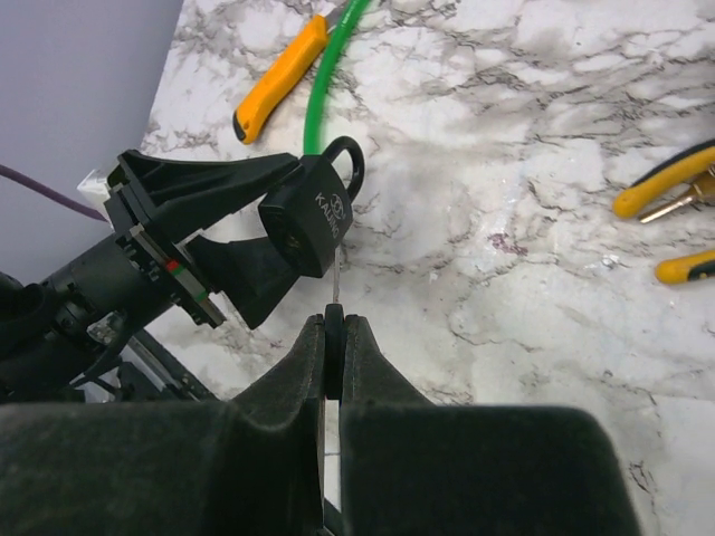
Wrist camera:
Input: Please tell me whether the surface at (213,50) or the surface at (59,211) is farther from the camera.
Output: the surface at (59,211)
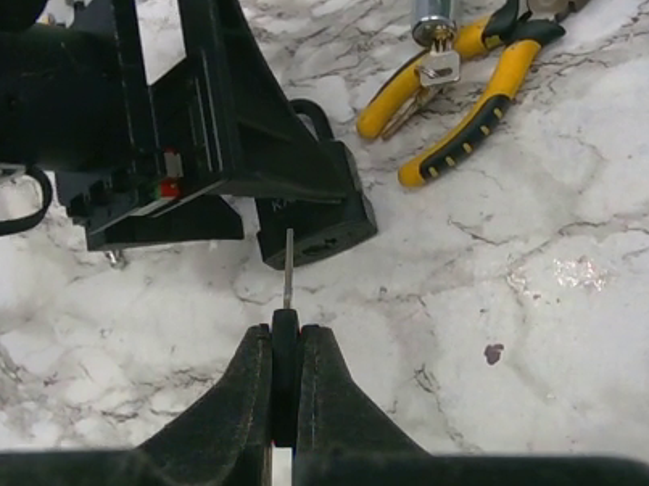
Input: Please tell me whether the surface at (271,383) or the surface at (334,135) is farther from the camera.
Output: the surface at (334,135)
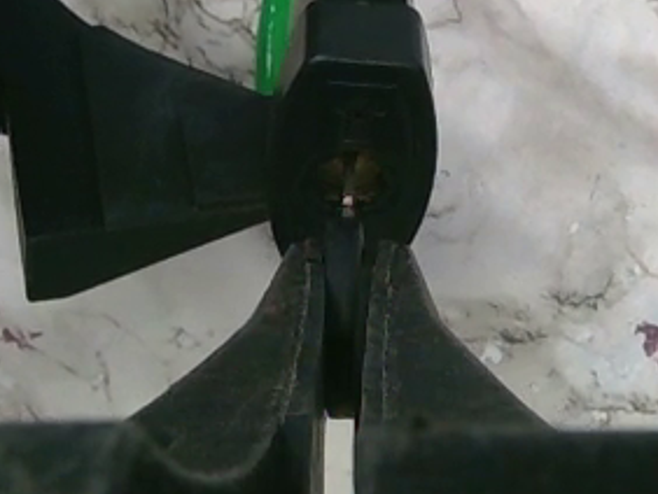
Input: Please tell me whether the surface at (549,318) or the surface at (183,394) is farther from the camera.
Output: the surface at (549,318)
